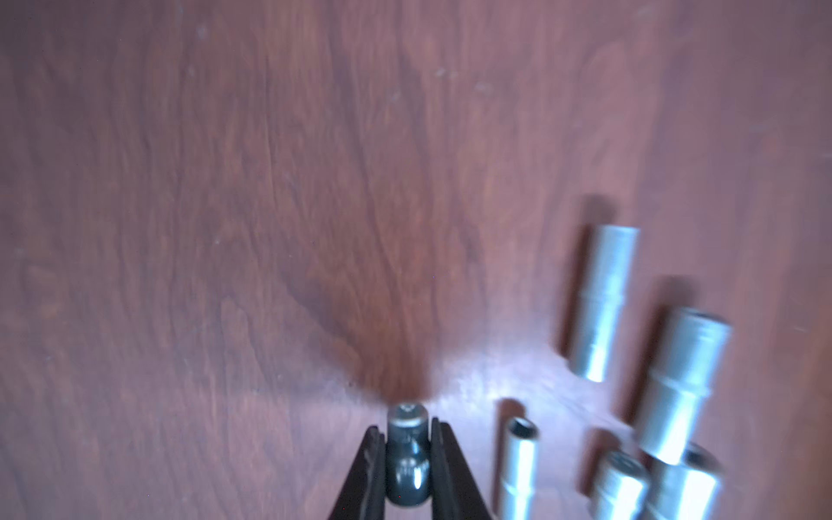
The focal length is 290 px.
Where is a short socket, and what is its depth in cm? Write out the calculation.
Location: (694, 338)
Opposite edges: (652, 456), (705, 313)
Size in the image = √((705 − 652)² + (456 − 313)²) = 153 px
True size ≈ 5.1 cm
Depth = focal length × true size ÷ size in the image = 290 × 5.1 ÷ 153 = 9.7 cm
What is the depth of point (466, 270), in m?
0.101
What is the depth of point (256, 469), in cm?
11.7
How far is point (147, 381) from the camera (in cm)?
10.8
